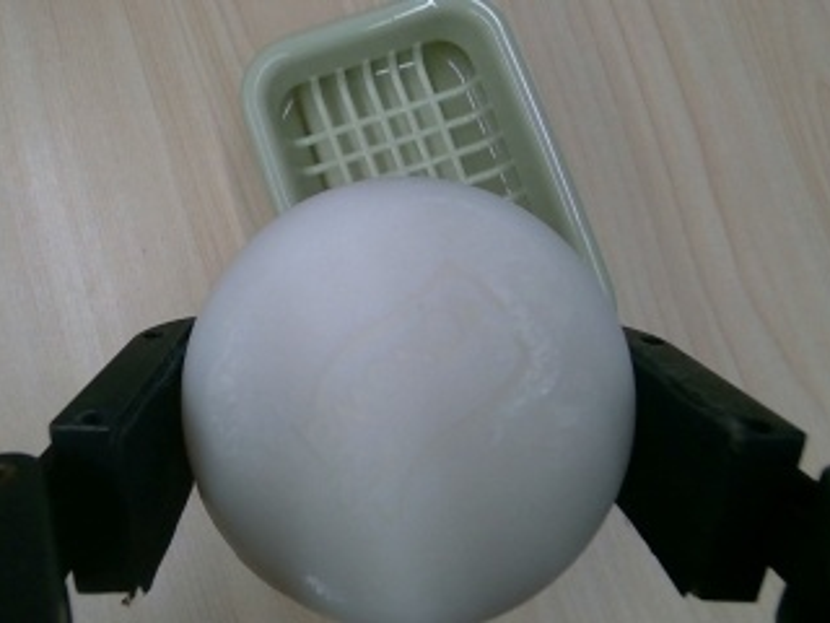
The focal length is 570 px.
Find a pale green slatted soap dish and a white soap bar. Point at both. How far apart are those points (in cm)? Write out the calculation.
Pale green slatted soap dish: at (387, 94), depth ≈ 17.9 cm
White soap bar: at (411, 388), depth ≈ 6.8 cm
Gap across the image ≈ 7.8 cm
Depth gap = 17.9 - 6.8 = 11.1 cm
Distance = √(gap across the image² + depth gap²) = √(7.8² + 11.1²) = 13.6 cm
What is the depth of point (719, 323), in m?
0.197
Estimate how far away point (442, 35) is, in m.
0.172
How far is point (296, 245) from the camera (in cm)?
7.5
